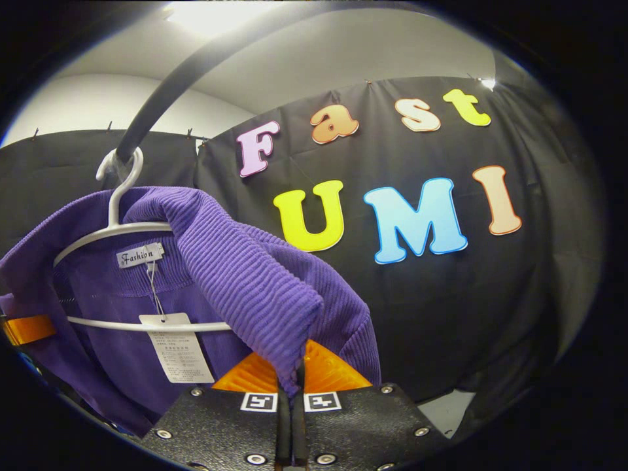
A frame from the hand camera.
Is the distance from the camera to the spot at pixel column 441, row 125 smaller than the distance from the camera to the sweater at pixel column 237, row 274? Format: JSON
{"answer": false}
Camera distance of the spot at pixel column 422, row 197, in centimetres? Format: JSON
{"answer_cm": 70.3}
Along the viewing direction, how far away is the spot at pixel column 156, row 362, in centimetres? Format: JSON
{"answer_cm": 11.3}
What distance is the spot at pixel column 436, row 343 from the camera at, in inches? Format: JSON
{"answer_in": 26.9}
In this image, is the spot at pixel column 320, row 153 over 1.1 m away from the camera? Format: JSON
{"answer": false}
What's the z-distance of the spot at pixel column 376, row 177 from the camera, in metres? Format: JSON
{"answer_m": 0.777}
